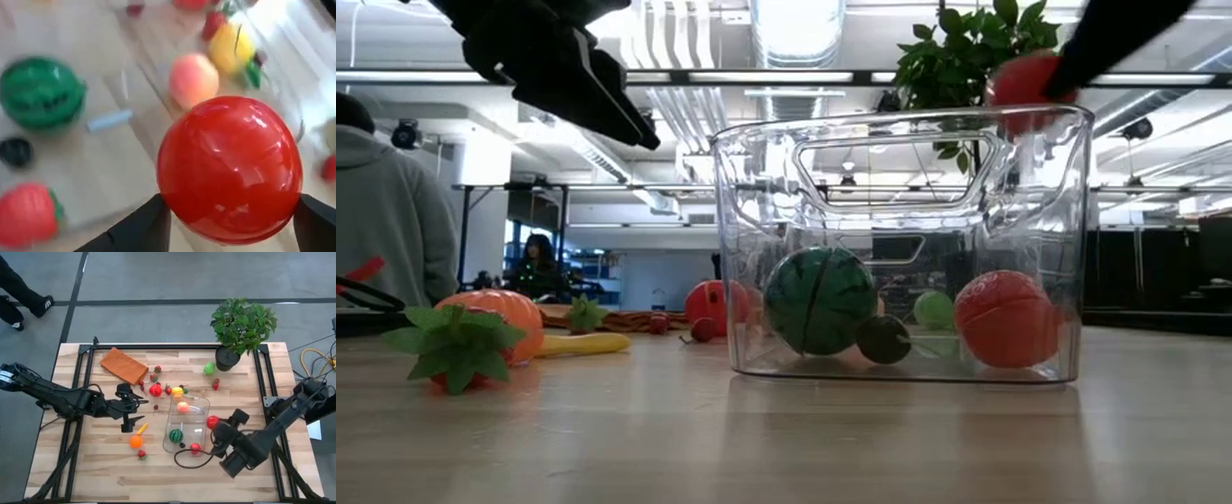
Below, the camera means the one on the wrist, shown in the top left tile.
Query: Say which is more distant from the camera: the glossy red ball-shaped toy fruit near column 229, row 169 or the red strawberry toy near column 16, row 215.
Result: The red strawberry toy.
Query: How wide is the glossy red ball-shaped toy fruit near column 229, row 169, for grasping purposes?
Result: 4.9 centimetres.
